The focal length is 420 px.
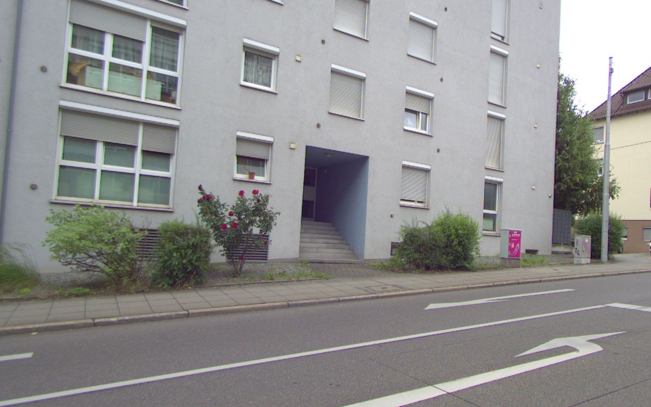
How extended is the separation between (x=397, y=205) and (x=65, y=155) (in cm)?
1039

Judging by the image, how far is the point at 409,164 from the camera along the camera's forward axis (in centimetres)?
1606

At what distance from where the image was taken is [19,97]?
33.9 feet

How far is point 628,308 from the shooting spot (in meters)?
7.33

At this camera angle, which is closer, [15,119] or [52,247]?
[52,247]

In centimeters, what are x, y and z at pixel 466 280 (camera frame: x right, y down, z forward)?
(369, 194, 1082)

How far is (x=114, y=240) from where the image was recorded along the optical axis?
901 cm

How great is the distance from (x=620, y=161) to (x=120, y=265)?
39721mm

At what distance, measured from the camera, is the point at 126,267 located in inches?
369

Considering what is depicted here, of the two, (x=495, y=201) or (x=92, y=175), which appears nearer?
(x=92, y=175)

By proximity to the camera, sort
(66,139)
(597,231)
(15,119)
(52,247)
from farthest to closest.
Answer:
(597,231) > (66,139) > (15,119) > (52,247)

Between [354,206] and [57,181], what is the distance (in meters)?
9.02

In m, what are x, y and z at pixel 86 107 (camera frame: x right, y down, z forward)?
(-6.01, -2.31, 10.98)

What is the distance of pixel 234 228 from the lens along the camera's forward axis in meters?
11.0

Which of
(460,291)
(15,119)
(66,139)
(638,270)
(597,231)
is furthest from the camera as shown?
(597,231)

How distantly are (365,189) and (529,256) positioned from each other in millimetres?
6910

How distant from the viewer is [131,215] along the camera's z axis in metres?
11.4

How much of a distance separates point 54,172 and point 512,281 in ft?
39.8

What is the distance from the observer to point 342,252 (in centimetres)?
1482

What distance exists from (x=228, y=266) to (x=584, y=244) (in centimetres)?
1392

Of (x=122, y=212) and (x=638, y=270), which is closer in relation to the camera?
(x=122, y=212)

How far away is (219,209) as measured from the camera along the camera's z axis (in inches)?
487

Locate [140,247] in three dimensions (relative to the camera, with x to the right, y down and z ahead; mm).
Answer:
(-4170, 952, 9701)
